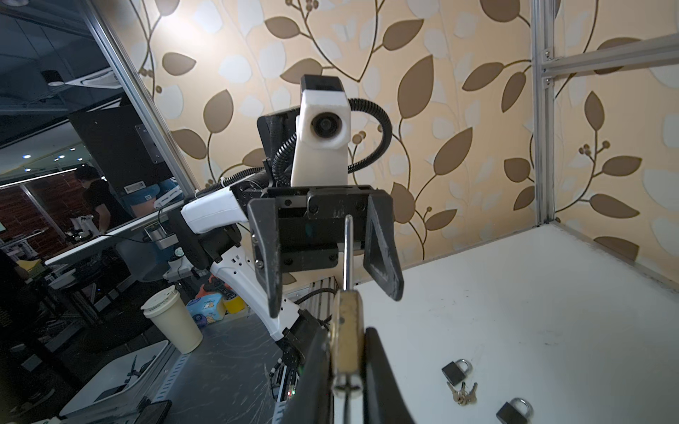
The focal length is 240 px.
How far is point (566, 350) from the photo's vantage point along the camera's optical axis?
1.421 ft

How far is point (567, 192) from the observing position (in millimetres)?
693

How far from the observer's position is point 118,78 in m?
0.602

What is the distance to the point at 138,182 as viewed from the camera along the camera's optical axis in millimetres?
743

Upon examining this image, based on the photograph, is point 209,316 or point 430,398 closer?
point 430,398

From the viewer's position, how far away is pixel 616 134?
20.52 inches

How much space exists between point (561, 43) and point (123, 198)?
1.266 meters

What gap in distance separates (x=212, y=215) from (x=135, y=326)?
4.541 feet

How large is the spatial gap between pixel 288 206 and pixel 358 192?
0.061 metres

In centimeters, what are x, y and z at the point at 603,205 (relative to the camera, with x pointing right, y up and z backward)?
(64.0, 0.1, -59.7)

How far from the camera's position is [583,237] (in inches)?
25.46

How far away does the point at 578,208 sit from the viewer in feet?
2.193

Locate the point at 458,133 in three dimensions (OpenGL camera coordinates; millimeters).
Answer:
(323, 201, -700)

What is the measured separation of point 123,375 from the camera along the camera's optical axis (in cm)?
105.6

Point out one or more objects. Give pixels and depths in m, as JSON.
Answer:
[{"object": "steel shackle", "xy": [347, 253], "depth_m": 0.137}]

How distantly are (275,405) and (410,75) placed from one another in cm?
71.8

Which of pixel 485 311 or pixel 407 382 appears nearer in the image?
pixel 407 382

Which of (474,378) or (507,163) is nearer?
(474,378)
